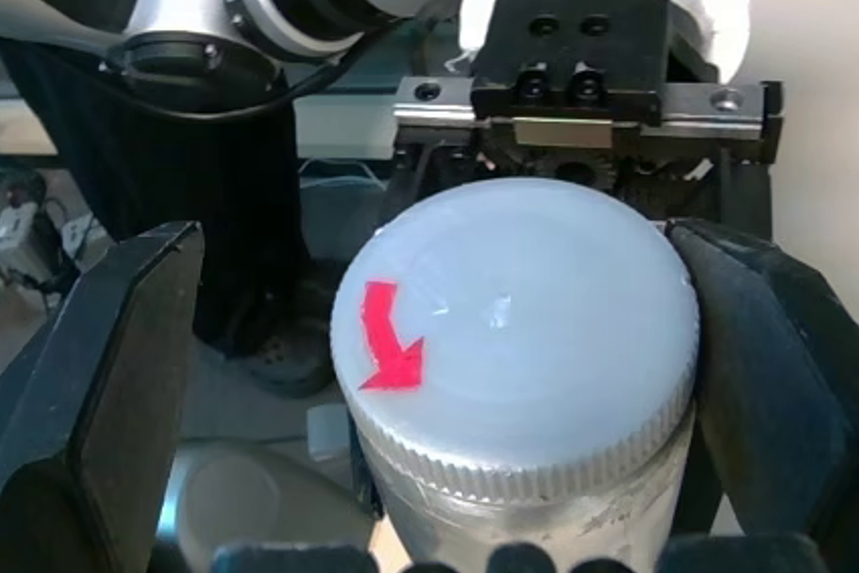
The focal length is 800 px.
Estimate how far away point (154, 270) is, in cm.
10.5
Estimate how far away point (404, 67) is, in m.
1.59
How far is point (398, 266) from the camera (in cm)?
11.3
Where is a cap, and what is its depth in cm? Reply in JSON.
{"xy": [517, 324], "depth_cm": 10.3}
